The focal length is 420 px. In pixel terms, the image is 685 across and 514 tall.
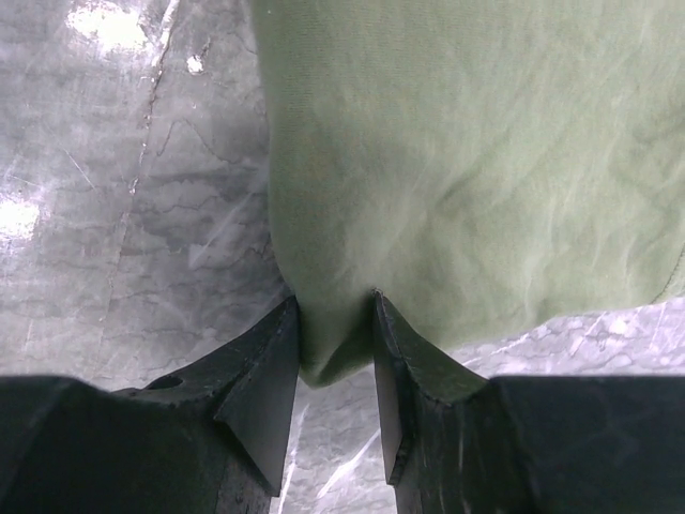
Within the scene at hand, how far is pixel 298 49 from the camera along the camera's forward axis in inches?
4.78

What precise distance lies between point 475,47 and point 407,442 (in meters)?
0.122

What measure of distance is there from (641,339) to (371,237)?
0.189 metres

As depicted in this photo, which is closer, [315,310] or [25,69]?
[25,69]

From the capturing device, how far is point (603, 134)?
163mm

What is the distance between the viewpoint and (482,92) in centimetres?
14.2

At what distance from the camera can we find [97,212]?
0.121 meters

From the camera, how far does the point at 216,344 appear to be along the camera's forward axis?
0.478 feet

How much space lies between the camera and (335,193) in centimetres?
13.6

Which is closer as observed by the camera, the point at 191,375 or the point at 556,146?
the point at 191,375

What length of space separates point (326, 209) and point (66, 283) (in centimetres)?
8.1

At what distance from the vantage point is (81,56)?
0.109 m

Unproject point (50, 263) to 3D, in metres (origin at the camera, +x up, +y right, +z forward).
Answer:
(-0.003, -0.087, 0.121)

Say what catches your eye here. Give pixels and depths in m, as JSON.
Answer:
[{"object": "fabric", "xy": [460, 139], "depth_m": 0.146}]

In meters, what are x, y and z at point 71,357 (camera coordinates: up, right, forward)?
(-0.032, -0.087, 0.130)

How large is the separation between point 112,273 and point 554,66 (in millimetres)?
163

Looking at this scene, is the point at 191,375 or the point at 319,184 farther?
the point at 319,184

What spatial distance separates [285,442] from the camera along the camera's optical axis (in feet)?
0.406
